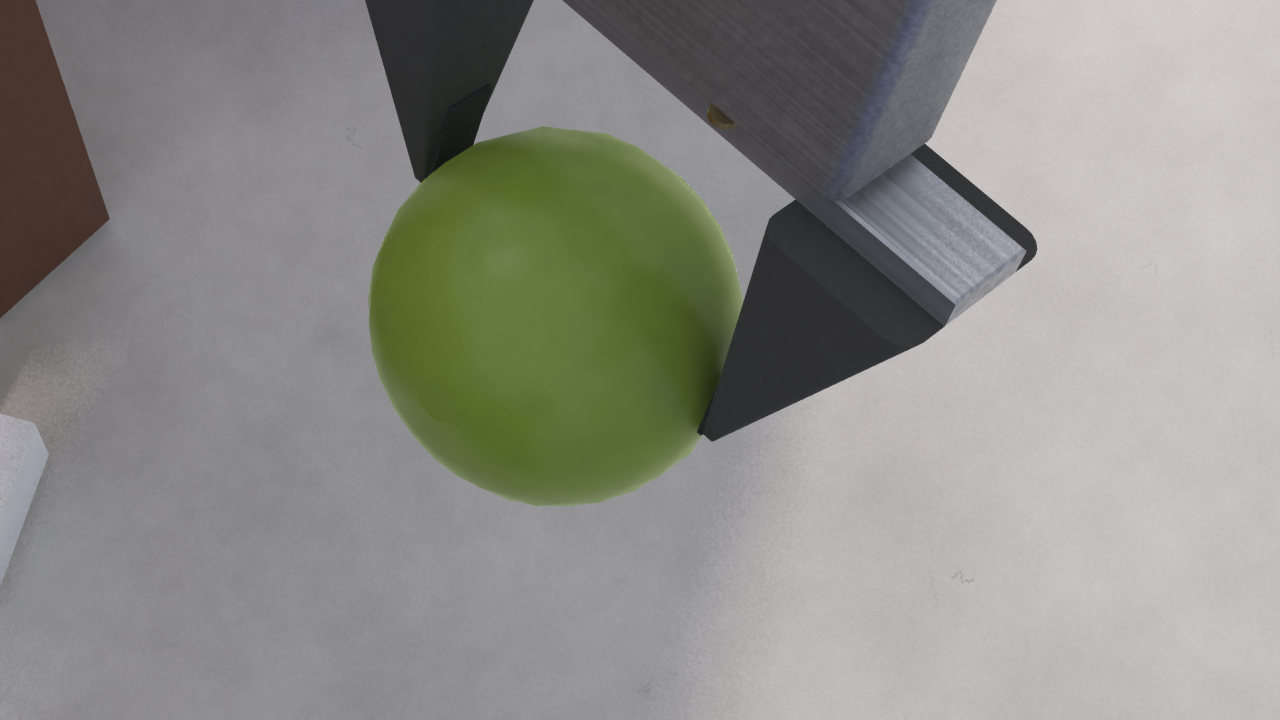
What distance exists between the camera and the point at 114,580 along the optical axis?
0.735 m

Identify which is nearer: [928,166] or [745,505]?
[928,166]

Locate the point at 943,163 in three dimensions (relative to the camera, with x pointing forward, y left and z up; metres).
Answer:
(0.505, -0.046, 0.030)

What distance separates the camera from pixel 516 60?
0.783 metres

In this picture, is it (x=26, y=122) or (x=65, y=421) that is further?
(x=65, y=421)

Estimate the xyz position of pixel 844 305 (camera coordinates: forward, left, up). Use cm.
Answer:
(48.2, -3.0, 0.8)

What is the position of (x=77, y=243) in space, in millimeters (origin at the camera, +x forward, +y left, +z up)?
(759, 129, 27)

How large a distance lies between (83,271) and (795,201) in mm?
309

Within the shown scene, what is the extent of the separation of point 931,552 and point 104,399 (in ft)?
0.624

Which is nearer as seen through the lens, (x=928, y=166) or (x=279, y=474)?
(x=928, y=166)

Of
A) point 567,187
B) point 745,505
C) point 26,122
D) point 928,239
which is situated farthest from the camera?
point 745,505

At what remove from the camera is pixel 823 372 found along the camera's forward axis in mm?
498

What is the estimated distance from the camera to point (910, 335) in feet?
1.578

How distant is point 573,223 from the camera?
523 mm

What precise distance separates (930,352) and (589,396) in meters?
0.246

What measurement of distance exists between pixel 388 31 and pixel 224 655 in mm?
235

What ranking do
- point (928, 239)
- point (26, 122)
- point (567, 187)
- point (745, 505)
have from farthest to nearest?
1. point (745, 505)
2. point (26, 122)
3. point (567, 187)
4. point (928, 239)

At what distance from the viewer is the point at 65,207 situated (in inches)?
29.15

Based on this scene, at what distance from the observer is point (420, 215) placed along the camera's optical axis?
53.5 centimetres

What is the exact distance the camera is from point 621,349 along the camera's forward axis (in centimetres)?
52.2

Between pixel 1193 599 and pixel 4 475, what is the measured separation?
0.264 m

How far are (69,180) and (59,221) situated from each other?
14 millimetres

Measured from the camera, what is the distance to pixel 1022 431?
75.1 cm
